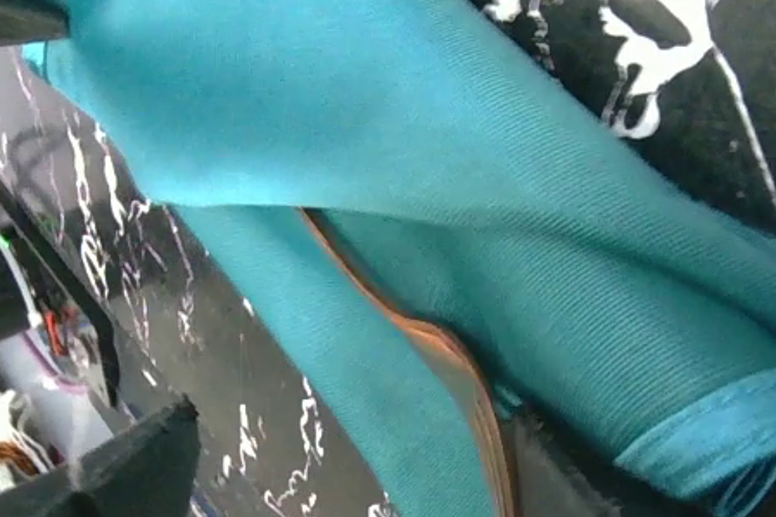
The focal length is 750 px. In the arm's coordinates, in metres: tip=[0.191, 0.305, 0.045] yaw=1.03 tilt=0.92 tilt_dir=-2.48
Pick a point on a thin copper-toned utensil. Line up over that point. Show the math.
Thin copper-toned utensil: at (446, 357)
Spot straight below the gripper: (424, 377)
Gap right in the image ≈ 0.014 m
Gap up in the image ≈ 0.017 m
Image right, in the arm's axes = (cos(yaw), sin(yaw)) = (cos(1.03), sin(1.03)) = (0.515, 0.857)
Image up, in the arm's axes = (-sin(yaw), cos(yaw)) = (-0.857, 0.515)
Move = gap right × image right + gap up × image up = 0.014 × (0.515, 0.857) + 0.017 × (-0.857, 0.515) = (-0.007, 0.021) m
Goal = tip + move = (0.191, 0.305) + (-0.007, 0.021) = (0.184, 0.326) m
Distance to move = √((-0.007)² + 0.021²) = 0.022 m
Lined up already (within 0.02 m)? 0.022 ≥ 0.02, so no
